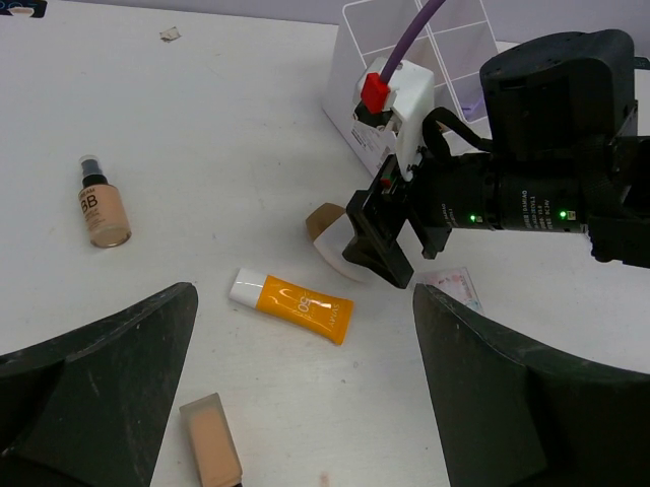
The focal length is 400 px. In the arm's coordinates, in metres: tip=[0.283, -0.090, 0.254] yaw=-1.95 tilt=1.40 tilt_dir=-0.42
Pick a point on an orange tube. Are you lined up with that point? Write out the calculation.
Orange tube: at (295, 307)
Going straight down, the gripper lands at: (256, 393)
Error right in the image ≈ 0.027 m
Error up in the image ≈ 0.074 m
Image right, in the arm's axes = (cos(yaw), sin(yaw)) = (cos(-1.95), sin(-1.95)) = (-0.370, -0.929)
Image up, in the arm's axes = (-sin(yaw), cos(yaw)) = (0.929, -0.370)
Move = error right × image right + error up × image up = 0.027 × (-0.370, -0.929) + 0.074 × (0.929, -0.370) = (0.059, -0.052) m
Goal = tip + move = (0.283, -0.090) + (0.059, -0.052) = (0.342, -0.142) m
Distance to move = √(0.059² + (-0.052)²) = 0.079 m
Lined up (within 0.02 m)? 0.079 ≥ 0.02, so no
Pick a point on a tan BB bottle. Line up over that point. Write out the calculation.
Tan BB bottle: at (103, 208)
Going straight down, the gripper lands at: (256, 393)
Error right in the image ≈ -0.157 m
Error up in the image ≈ 0.149 m
Image right, in the arm's axes = (cos(yaw), sin(yaw)) = (cos(-1.95), sin(-1.95)) = (-0.370, -0.929)
Image up, in the arm's axes = (-sin(yaw), cos(yaw)) = (0.929, -0.370)
Move = error right × image right + error up × image up = -0.157 × (-0.370, -0.929) + 0.149 × (0.929, -0.370) = (0.197, 0.091) m
Goal = tip + move = (0.283, -0.090) + (0.197, 0.091) = (0.480, 0.001) m
Distance to move = √(0.197² + 0.091²) = 0.217 m
Lined up before the move (within 0.02 m)? 0.217 ≥ 0.02, so no
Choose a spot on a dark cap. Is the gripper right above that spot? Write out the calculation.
Dark cap: at (92, 170)
Going straight down, the gripper lands at: (256, 393)
Error right in the image ≈ -0.181 m
Error up in the image ≈ 0.197 m
Image right, in the arm's axes = (cos(yaw), sin(yaw)) = (cos(-1.95), sin(-1.95)) = (-0.370, -0.929)
Image up, in the arm's axes = (-sin(yaw), cos(yaw)) = (0.929, -0.370)
Move = error right × image right + error up × image up = -0.181 × (-0.370, -0.929) + 0.197 × (0.929, -0.370) = (0.250, 0.095) m
Goal = tip + move = (0.283, -0.090) + (0.250, 0.095) = (0.533, 0.005) m
Distance to move = √(0.250² + 0.095²) = 0.267 m
Lined up (within 0.02 m)? 0.267 ≥ 0.02, so no
